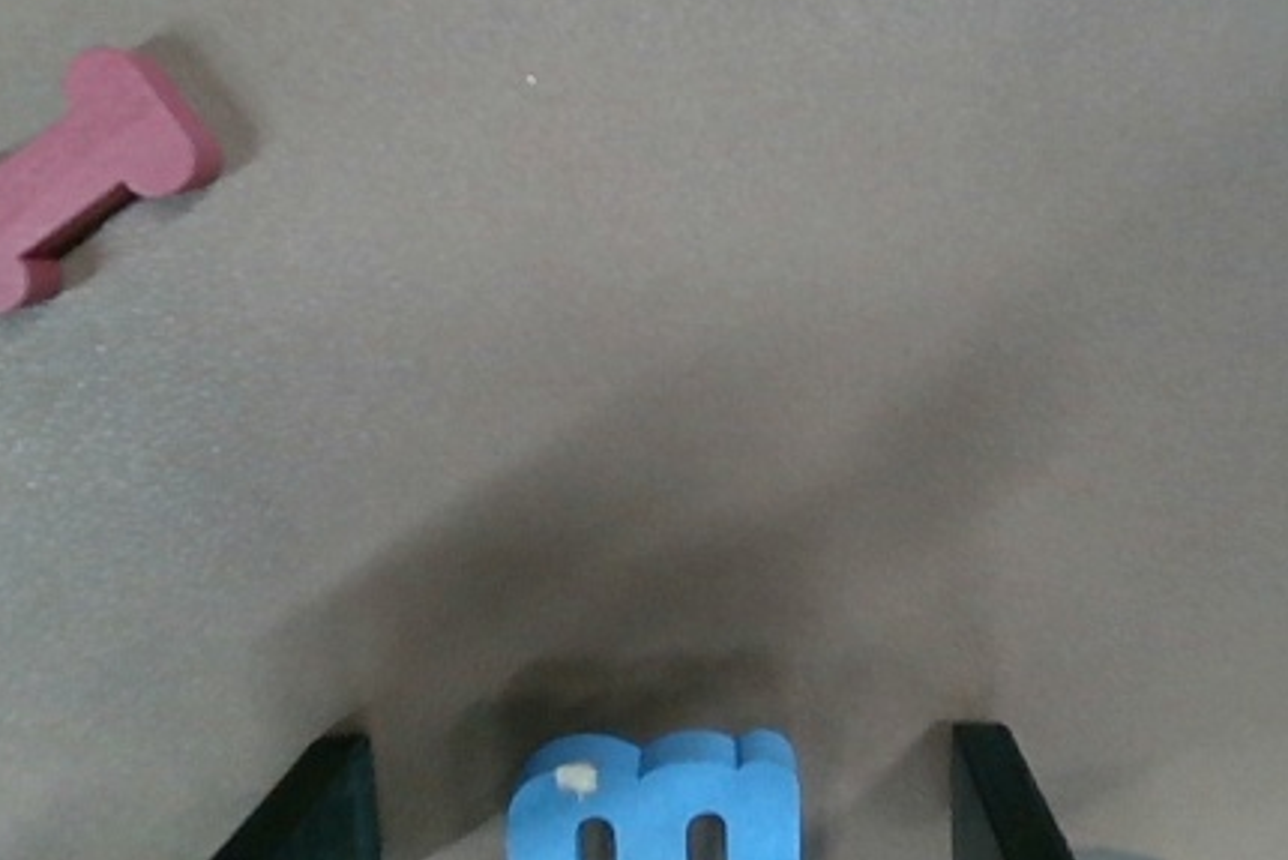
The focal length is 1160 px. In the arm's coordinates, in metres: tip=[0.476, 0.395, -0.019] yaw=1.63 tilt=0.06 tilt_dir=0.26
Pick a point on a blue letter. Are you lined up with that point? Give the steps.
Blue letter: at (660, 828)
Where the gripper would land: (661, 762)
Error right in the image: about 0.001 m
Error up in the image: about 0.002 m
Image right, in the arm's axes = (cos(yaw), sin(yaw)) = (cos(1.63), sin(1.63)) = (-0.059, 0.998)
Image up, in the arm's axes = (-sin(yaw), cos(yaw)) = (-0.998, -0.059)
Move = error right * image right + error up * image up = 0.001 * (-0.059, 0.998) + 0.002 * (-0.998, -0.059) = (-0.002, 0.001) m
Target = tip + move = (0.476, 0.395) + (-0.002, 0.001) = (0.474, 0.396) m
Distance to move = sqrt((-0.002)^2 + 0.001^2) = 0.002 m
Lined up (within 0.02 m)? 0.002 < 0.02, so yes
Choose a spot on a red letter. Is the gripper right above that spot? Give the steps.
Red letter: at (61, 178)
Where the gripper would land: (661, 762)
Error right in the image: about -0.062 m
Error up in the image: about 0.083 m
Image right, in the arm's axes = (cos(yaw), sin(yaw)) = (cos(1.63), sin(1.63)) = (-0.059, 0.998)
Image up, in the arm's axes = (-sin(yaw), cos(yaw)) = (-0.998, -0.059)
Move = error right * image right + error up * image up = -0.062 * (-0.059, 0.998) + 0.083 * (-0.998, -0.059) = (-0.079, -0.067) m
Target = tip + move = (0.476, 0.395) + (-0.079, -0.067) = (0.397, 0.328) m
Distance to move = sqrt((-0.079)^2 + (-0.067)^2) = 0.104 m
Lined up (within 0.02 m)? 0.104 >= 0.02, so no
